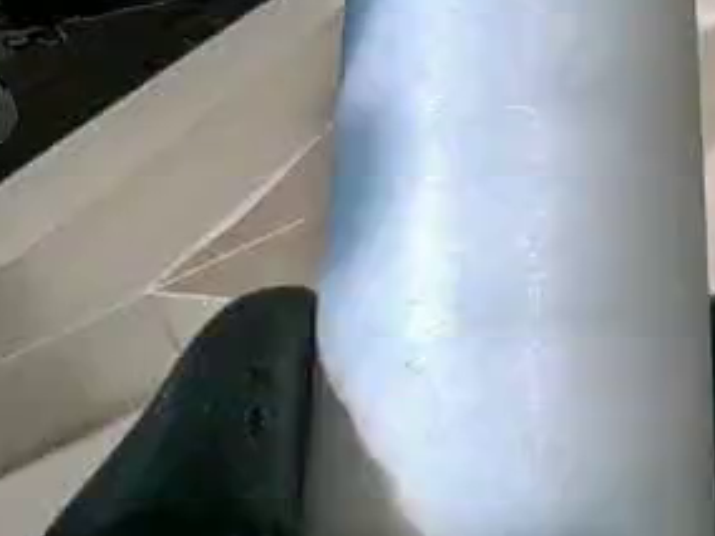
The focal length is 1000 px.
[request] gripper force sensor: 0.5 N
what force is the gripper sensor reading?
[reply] the gripper force sensor reads 0.5 N.
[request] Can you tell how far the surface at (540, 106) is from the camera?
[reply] About 92 mm from the camera.
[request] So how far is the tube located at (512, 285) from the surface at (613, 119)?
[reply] Looks like 19 mm.
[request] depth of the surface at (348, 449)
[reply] It's about 90 mm away.
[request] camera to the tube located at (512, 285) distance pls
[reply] 88 mm, roughly.
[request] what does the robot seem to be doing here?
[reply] it seems to be reaching for or holding a big pale, shiny object, though the exact task isn't clear.
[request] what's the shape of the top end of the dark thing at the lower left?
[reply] rounded, like a blunt tip
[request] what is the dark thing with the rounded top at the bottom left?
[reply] it looks like one of the gripper's own fingers.
